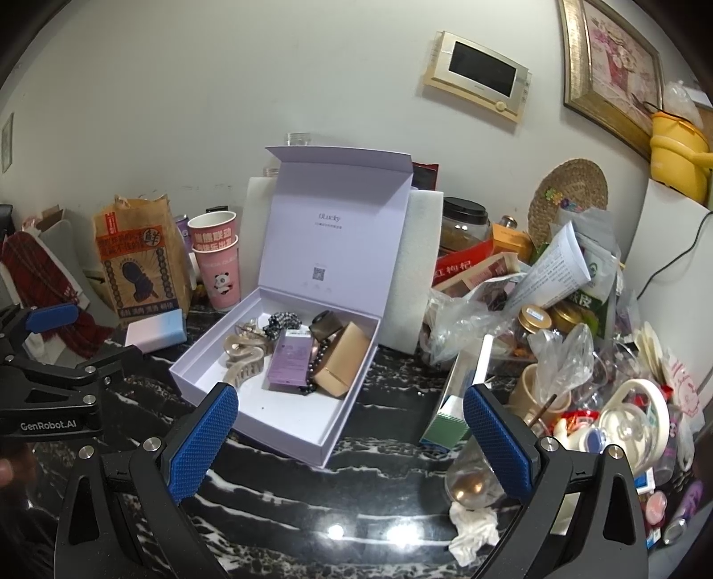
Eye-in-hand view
Q: The gold box @ (x=335, y=374): how wide?
A. 0.049 m B. 0.023 m C. 0.103 m D. 0.011 m
A: A. 0.049 m
Q: The gold box @ (x=335, y=374) — depth?
A. 0.182 m B. 0.331 m
A: B. 0.331 m
Q: the depth at the lilac gift box @ (x=338, y=212)?
A. 0.195 m B. 0.404 m
A: B. 0.404 m
